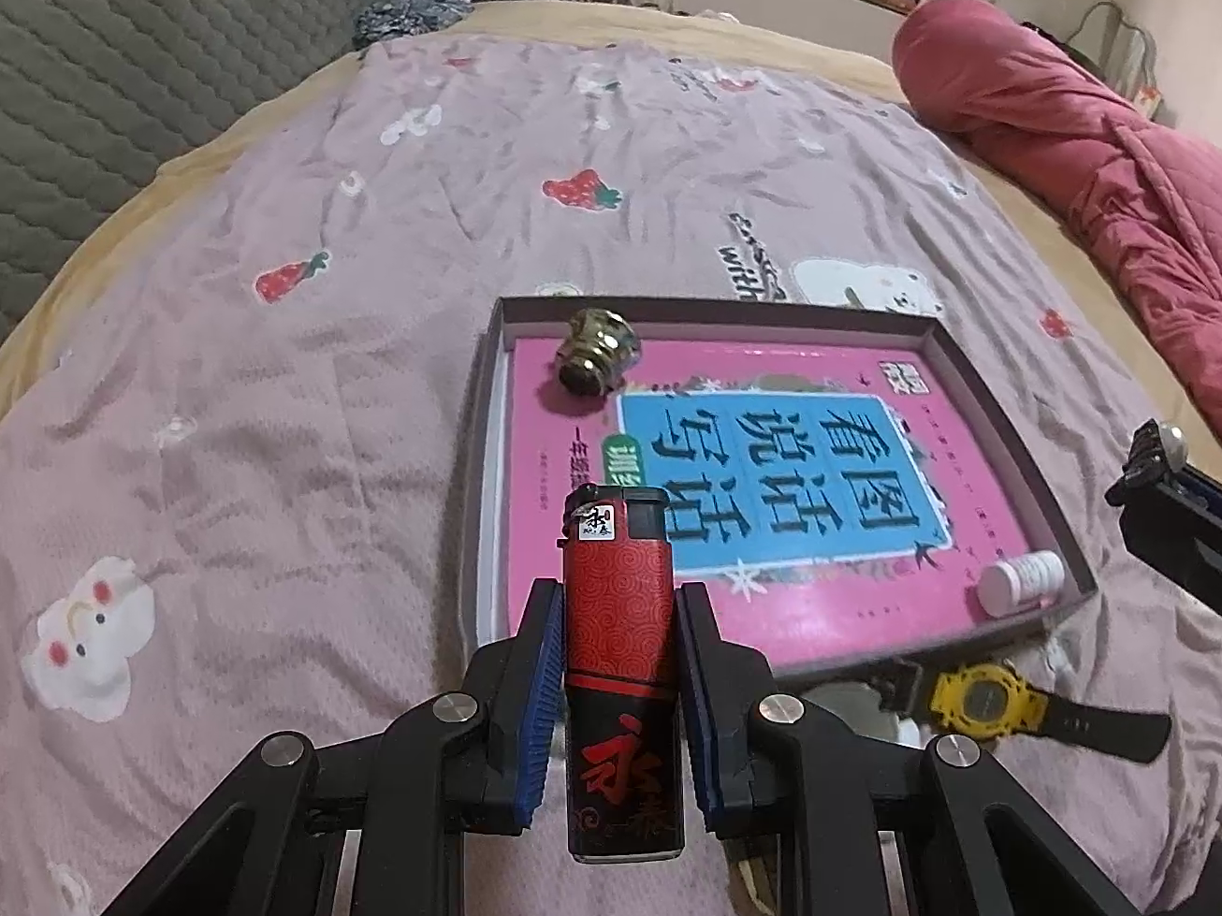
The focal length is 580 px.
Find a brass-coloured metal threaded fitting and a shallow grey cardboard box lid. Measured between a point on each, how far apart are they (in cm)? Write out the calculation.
Brass-coloured metal threaded fitting: pixel (593, 355), depth ~ 29.1 cm
Shallow grey cardboard box lid: pixel (1024, 453), depth ~ 28.4 cm
Difference across the image ~ 25.7 cm
Depth difference = 29.1 - 28.4 = 0.7 cm
Distance = sqrt(difference across the image**2 + depth difference**2) = sqrt(25.7**2 + 0.7**2) = 25.7 cm
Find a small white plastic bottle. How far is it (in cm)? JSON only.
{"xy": [1021, 581], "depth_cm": 22.4}
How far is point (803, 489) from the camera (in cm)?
28.6
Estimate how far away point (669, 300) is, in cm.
34.0
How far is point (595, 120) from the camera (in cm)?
57.8
